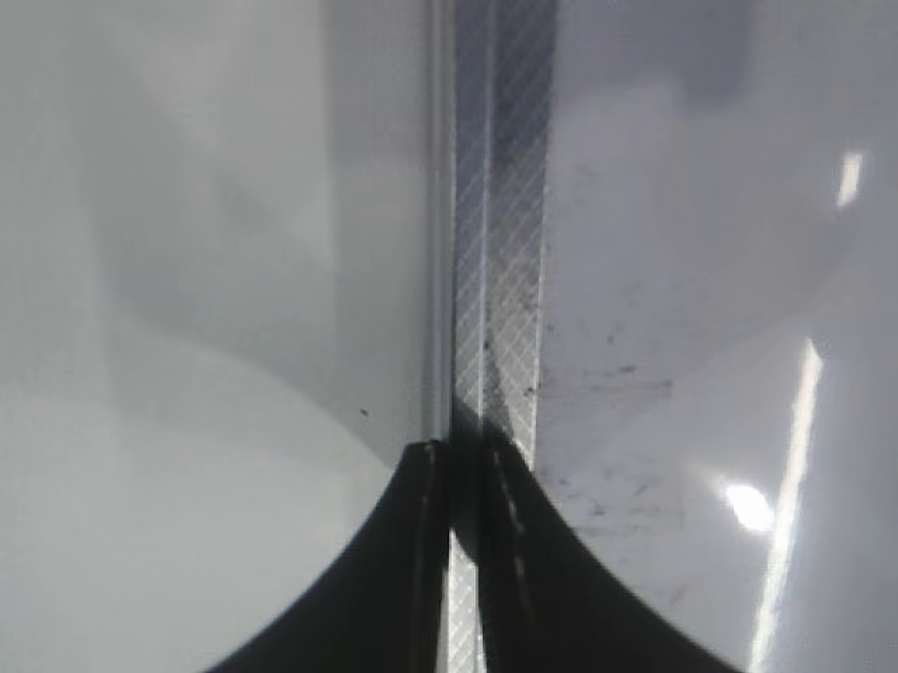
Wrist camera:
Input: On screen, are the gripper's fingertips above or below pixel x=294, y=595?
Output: In the picture, the gripper's fingertips are above pixel x=294, y=595.
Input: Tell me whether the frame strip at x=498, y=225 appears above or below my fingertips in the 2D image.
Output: The frame strip at x=498, y=225 appears above the fingertips in the 2D image.
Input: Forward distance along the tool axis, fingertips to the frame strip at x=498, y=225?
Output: Around 0.9 cm to go.
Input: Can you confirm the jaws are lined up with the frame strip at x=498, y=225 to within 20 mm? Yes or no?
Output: no
